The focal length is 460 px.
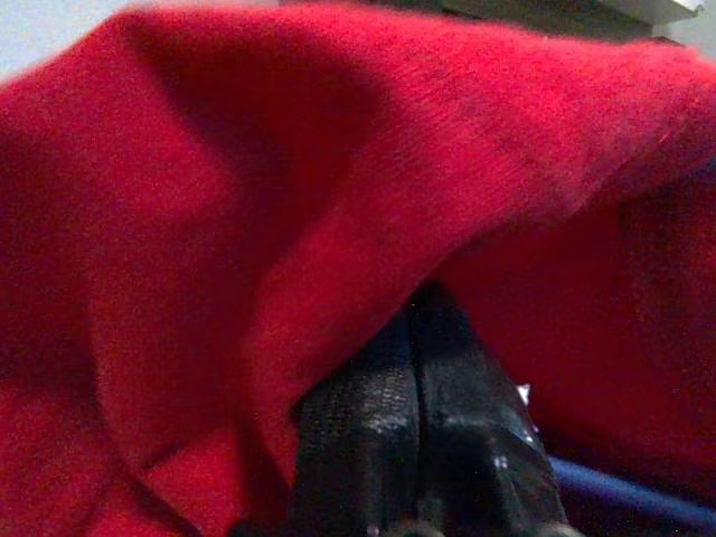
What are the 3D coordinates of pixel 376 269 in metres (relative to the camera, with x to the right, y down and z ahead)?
(0.002, 0.000, 0.058)

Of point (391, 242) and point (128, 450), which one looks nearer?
point (391, 242)

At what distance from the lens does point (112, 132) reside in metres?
0.064

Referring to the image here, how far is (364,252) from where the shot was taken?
58 mm

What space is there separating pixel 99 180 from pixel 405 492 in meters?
0.059

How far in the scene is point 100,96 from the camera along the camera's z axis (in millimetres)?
64

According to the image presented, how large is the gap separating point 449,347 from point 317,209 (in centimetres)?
2.7

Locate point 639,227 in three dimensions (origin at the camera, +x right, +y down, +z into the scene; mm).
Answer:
(50, -7, 81)

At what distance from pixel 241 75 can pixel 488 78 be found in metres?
0.033

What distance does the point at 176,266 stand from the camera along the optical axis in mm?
68

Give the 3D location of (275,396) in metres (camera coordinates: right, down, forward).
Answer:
(-0.012, 0.019, 0.066)

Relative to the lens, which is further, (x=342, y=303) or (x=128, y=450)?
(x=128, y=450)

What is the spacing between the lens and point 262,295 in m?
0.071

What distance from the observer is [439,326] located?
0.225ft

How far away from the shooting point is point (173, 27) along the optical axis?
61 millimetres

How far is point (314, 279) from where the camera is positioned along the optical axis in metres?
0.062

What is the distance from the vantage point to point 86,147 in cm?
6.4
